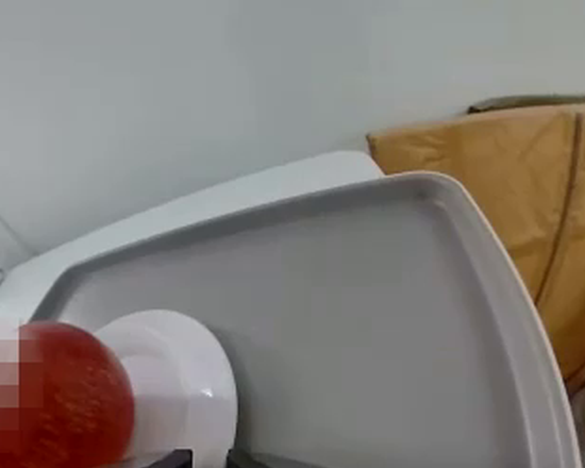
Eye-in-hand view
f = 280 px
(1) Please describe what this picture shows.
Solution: A grey tray with a raised rim lies on a white surface beside a pale wall, with a shiny red rounded object and a round white dish at its lower left and a brown, creased item behind it on the right.
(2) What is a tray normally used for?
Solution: A tray is normally used for holding or carrying things such as food and dishes.
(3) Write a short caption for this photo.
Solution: A red, rounded object and a white dish sit at one end of a grey tray.
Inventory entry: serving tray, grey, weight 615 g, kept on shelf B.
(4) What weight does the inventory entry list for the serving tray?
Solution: The entry lists a weight of 615 g.
(5) what depth is the grey tray @ [399, 306] at
I need it in metres. No need to be exact. Return JSON.
Solution: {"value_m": 0.15}
(6) Figure out whether the point at [42, 291] or the point at [389, 385] is nearer the camera. Return JSON.
Solution: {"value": "point at [389, 385]"}
